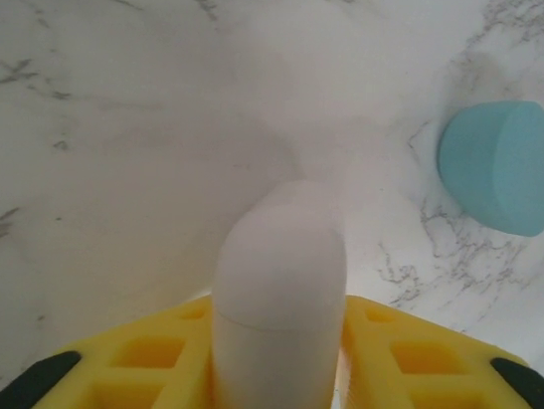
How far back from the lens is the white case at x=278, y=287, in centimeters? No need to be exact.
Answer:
Depth: 5 centimeters.
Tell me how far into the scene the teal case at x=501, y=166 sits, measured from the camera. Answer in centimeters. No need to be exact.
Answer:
Approximately 12 centimeters.
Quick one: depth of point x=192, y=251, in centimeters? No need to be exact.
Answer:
The camera is 10 centimeters from point x=192, y=251.
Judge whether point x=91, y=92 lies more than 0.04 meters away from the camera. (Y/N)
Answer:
Y.
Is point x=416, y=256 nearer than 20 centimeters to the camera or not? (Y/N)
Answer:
Y.
